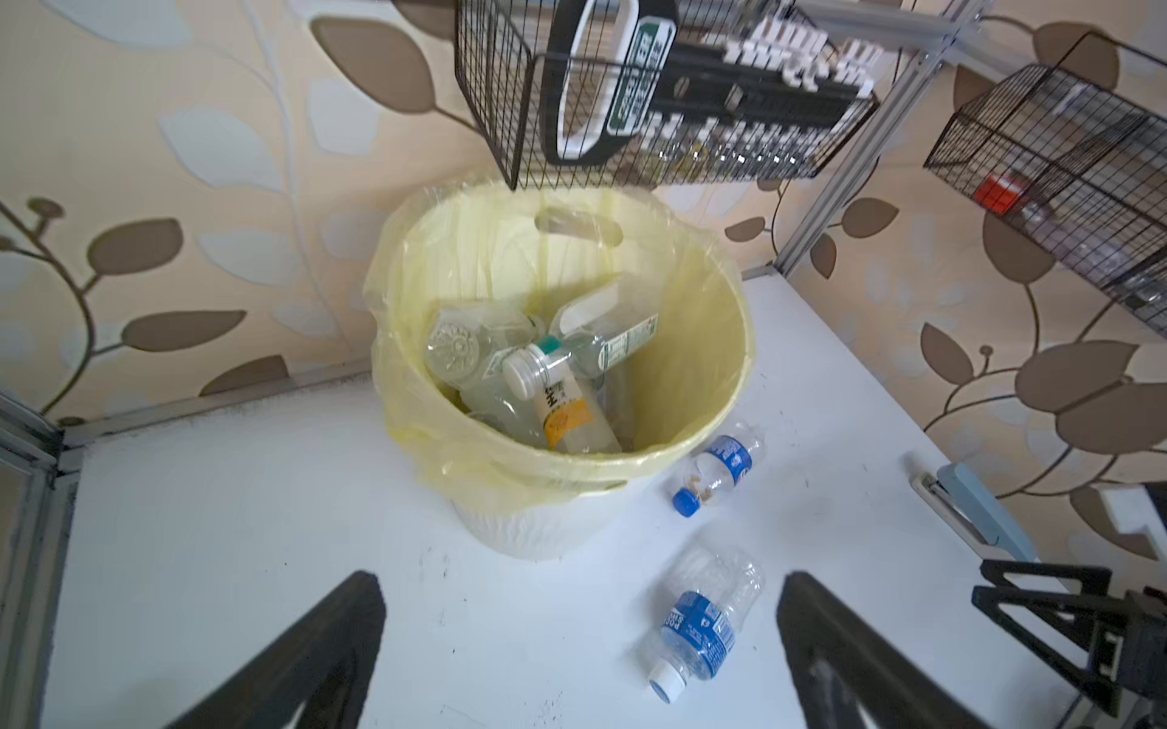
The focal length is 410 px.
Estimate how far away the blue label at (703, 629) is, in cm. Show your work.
True span ≈ 4.4 cm
Endpoints: (689, 644), (721, 612)
Span in the image = √((721 - 689)² + (644 - 612)²) = 45 px
Depth = focal length · true span / span in the image = 410 · 4.4 / 45 = 40.1 cm
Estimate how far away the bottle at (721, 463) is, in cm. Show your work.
True span ≈ 15.3 cm
Endpoints: (675, 508), (756, 430)
Span in the image = √((756 - 675)² + (508 - 430)²) = 112 px
Depth = focal length · true span / span in the image = 410 · 15.3 / 112 = 56.0 cm
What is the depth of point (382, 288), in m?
0.245
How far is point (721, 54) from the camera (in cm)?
30.0
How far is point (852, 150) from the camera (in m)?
0.732
